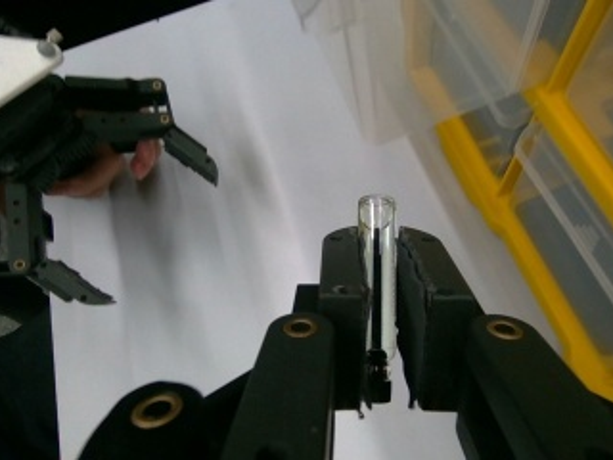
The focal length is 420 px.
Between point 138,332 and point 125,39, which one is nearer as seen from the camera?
point 138,332

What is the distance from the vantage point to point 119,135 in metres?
0.259

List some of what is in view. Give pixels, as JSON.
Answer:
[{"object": "small clear glass tube", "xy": [378, 278]}]

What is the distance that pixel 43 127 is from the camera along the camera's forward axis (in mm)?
243

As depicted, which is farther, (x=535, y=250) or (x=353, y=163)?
(x=353, y=163)

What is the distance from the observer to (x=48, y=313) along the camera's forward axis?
1.477 feet

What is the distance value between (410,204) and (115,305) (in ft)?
0.739

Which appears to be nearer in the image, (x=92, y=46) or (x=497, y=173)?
(x=497, y=173)

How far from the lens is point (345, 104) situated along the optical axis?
348 millimetres

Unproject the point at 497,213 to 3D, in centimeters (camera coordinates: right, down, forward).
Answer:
(12.3, -1.1, 26.1)

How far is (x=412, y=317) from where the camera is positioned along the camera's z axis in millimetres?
79

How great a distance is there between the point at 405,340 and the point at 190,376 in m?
0.229

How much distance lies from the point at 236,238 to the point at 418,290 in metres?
0.248

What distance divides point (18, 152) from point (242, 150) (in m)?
0.153

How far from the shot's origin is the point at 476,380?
0.065 meters

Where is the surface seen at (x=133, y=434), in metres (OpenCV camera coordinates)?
(-0.021, 0.025, 0.052)

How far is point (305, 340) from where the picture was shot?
66 mm

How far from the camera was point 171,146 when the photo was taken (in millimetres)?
263
